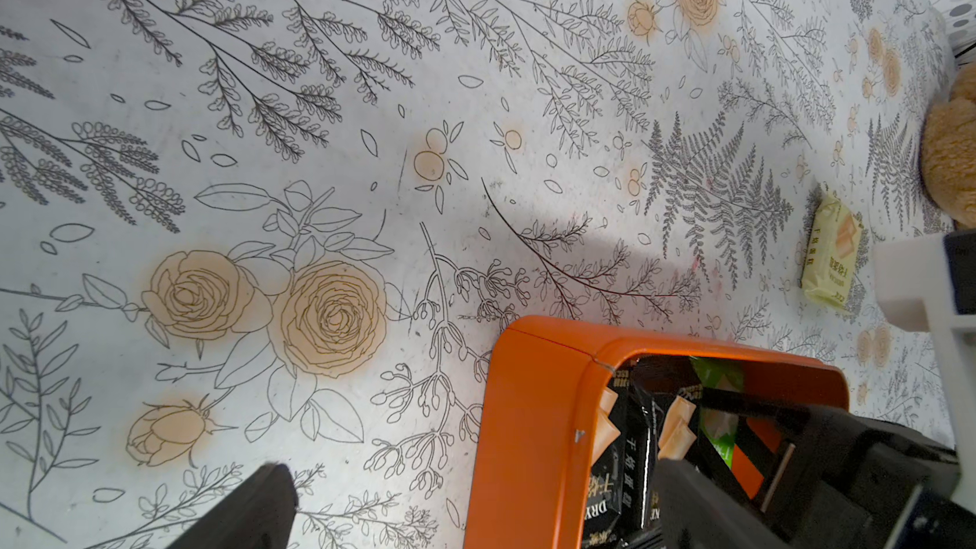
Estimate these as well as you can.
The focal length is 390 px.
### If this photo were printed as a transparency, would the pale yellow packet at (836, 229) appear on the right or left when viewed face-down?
Left.

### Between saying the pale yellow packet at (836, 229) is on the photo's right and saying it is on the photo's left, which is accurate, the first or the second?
The first.

